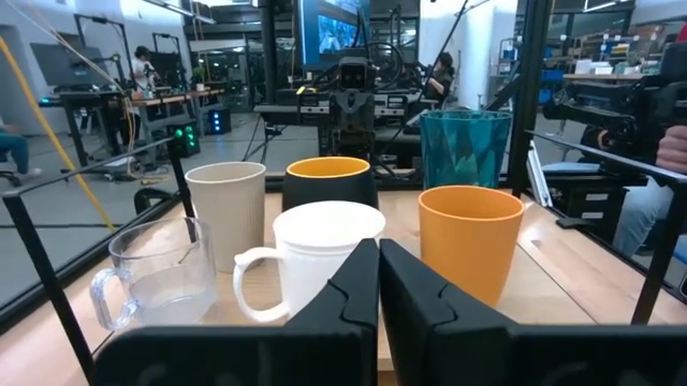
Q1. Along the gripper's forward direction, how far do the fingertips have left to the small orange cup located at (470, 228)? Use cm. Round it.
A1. Counting only the direction the gripper points, the small orange cup located at (470, 228) is ahead of the jaw tips by 12 cm.

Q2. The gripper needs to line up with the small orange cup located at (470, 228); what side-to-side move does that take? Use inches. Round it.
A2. The TCP must translate sideways to align with the small orange cup located at (470, 228), by 3 in right.

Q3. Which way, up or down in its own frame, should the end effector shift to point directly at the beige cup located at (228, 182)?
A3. In gripper coordinates, the vertical direction toward the beige cup located at (228, 182) is down.

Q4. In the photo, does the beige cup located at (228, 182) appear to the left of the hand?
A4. yes

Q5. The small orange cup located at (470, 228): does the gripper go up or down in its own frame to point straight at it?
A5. For pointing at the small orange cup located at (470, 228), the required vertical shift in the gripper frame is down.

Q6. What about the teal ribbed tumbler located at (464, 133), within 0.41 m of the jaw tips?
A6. yes

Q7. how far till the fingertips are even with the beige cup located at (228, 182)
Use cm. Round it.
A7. The forward distance from the fingertips along the approach axis to the beige cup located at (228, 182) is 22 cm.

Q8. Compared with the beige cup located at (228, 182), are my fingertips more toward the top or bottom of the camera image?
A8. The fingertips are closer to the bottom edge than the beige cup located at (228, 182).

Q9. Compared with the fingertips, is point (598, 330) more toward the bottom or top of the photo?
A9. Point (598, 330) is nearer the bottom of the photo than the fingertips.

